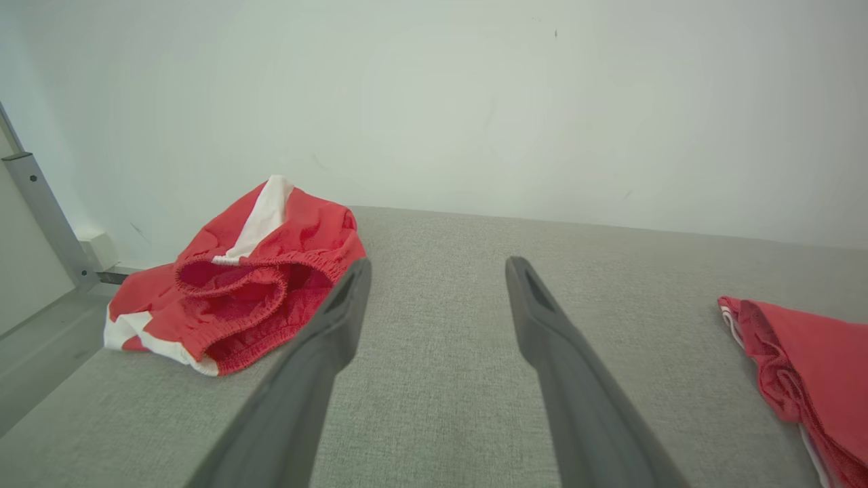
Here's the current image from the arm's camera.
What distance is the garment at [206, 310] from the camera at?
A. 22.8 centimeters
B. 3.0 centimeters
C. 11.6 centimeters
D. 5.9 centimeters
A. 22.8 centimeters

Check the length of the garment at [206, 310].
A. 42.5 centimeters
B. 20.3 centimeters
B. 20.3 centimeters

